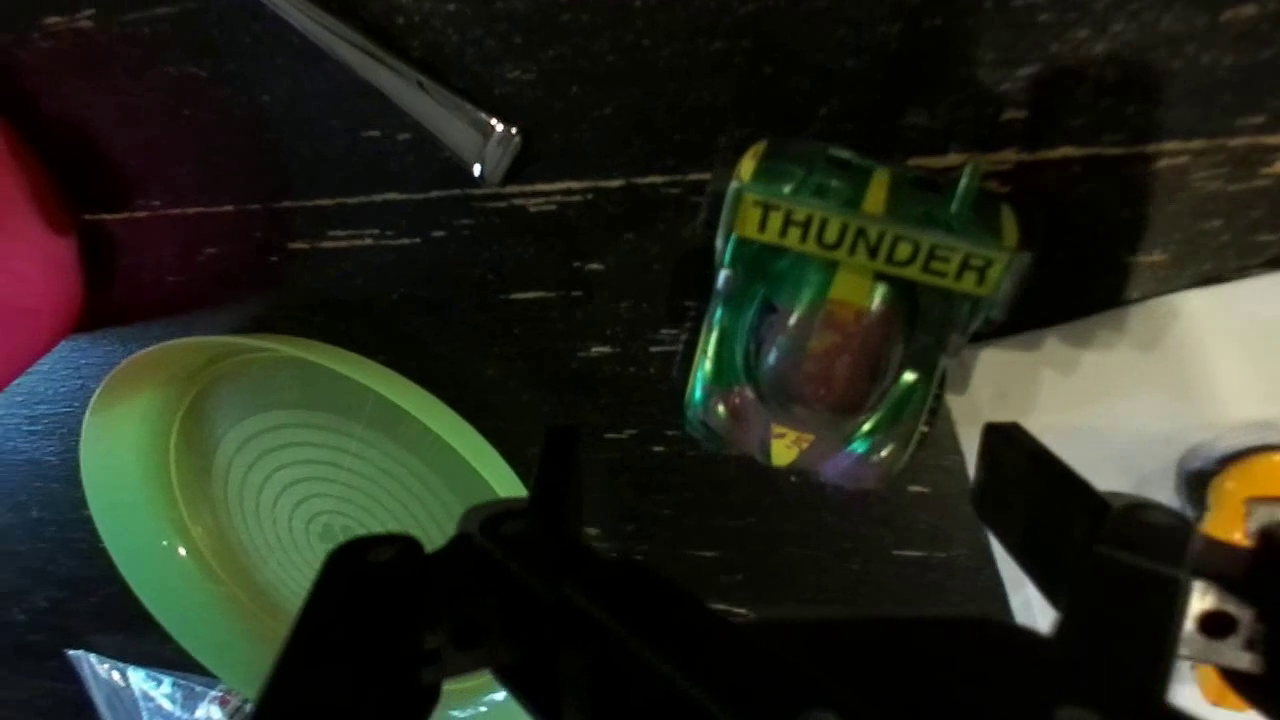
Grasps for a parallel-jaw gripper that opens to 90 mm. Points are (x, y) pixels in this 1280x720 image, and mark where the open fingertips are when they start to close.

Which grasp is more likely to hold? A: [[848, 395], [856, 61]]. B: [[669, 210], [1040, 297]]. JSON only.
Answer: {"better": "B", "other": "finger_hits_object"}

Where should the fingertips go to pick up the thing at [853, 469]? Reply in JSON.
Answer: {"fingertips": [[677, 255], [1006, 330]]}

